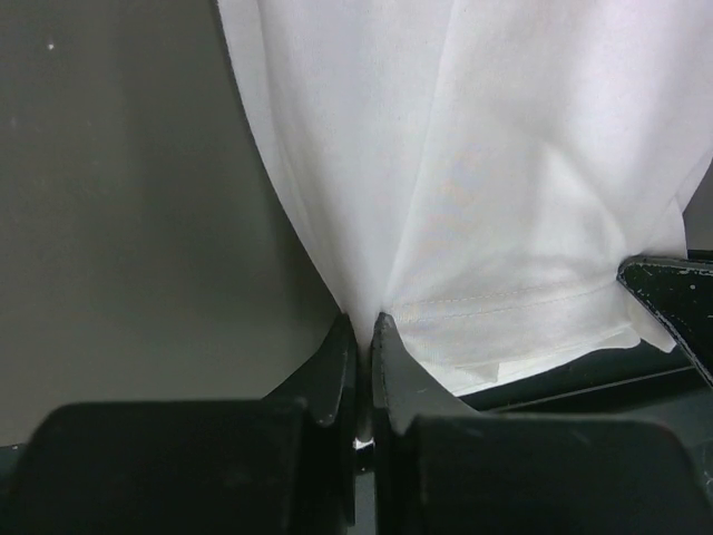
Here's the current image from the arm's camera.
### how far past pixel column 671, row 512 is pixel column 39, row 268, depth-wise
Around 9 cm deeper.

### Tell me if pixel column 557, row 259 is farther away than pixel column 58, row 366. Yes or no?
Yes

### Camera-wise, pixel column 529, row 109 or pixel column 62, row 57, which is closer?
Pixel column 62, row 57, by the look of it.

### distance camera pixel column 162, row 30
I'd say 11 cm.

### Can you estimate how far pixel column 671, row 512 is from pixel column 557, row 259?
15 cm

